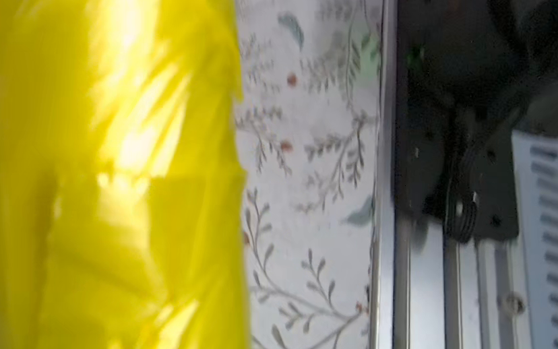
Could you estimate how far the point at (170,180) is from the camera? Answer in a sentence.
Along the camera's viewing axis, the point at (170,180) is 5.4 cm out.

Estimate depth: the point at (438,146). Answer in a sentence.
The point at (438,146) appears at a camera distance of 32.9 cm.

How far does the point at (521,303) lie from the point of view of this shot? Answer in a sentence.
In this image, the depth of the point at (521,303) is roughly 33.2 cm.

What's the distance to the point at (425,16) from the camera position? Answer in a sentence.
From the look of it, the point at (425,16) is 35.8 cm from the camera.

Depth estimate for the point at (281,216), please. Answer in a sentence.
In camera coordinates, the point at (281,216) has a depth of 28.3 cm.

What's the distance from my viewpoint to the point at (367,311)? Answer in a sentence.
The estimated depth of the point at (367,311) from the camera is 29.1 cm.

